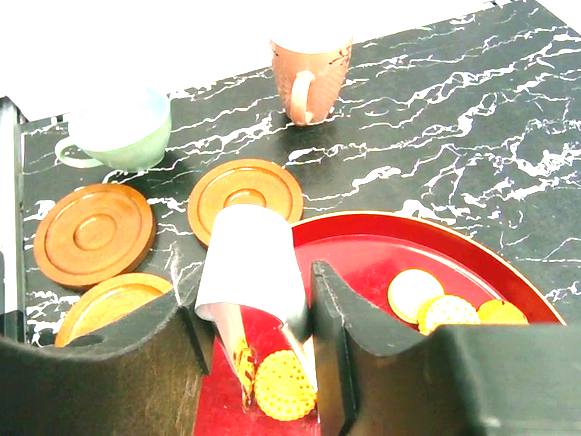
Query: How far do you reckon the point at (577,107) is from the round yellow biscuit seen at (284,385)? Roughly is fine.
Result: About 445 mm.
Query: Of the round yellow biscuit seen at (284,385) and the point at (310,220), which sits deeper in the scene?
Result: Farther: the point at (310,220)
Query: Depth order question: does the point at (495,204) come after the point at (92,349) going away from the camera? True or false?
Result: True.
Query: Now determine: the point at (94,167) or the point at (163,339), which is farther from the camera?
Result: That would be the point at (94,167).
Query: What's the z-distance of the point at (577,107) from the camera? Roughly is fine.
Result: Looks like 449 mm.
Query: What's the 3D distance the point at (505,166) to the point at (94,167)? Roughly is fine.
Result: They're about 430 mm apart.
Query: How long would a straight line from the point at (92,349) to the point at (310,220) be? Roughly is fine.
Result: They're about 285 mm apart.
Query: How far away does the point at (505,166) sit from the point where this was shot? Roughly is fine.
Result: Approximately 406 mm.
